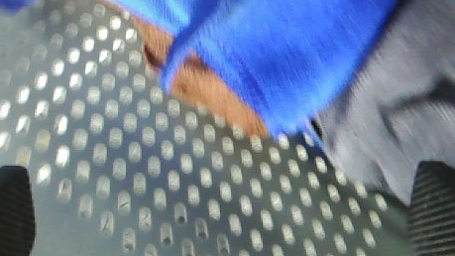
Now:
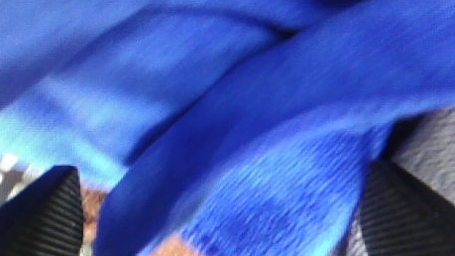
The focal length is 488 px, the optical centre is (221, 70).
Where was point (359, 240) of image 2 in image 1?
[356, 85]
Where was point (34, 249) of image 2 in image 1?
on the gripper
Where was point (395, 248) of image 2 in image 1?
on the gripper
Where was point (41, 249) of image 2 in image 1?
on the gripper
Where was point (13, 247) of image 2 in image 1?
on the gripper
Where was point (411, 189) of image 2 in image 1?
on the gripper
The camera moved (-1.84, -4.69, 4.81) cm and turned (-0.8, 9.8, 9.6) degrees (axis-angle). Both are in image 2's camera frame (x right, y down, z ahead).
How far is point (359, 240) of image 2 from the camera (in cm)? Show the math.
Same point in image 1: (356, 85)
Lens distortion: small
Corrected for the turn = (356, 85) rotated by (0.8, -9.8, -9.6) degrees = (270, 63)
Disparity in y = 63 - 240 = -177 px
Pixels from centre = 63 - 70 = -7 px
Depth = (focal length * move down - pixels from centre * move ahead) / disparity = (488 * (-4.69) - (-7) * 4.81) / (-177) = (-2288.72 - (-33.67)) / (-177) = -2255.05 / (-177) = 12.7 cm
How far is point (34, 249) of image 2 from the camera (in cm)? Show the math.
Same point in image 1: it moves with the camera, so can't triangulate
Depth ~ 9.1 cm
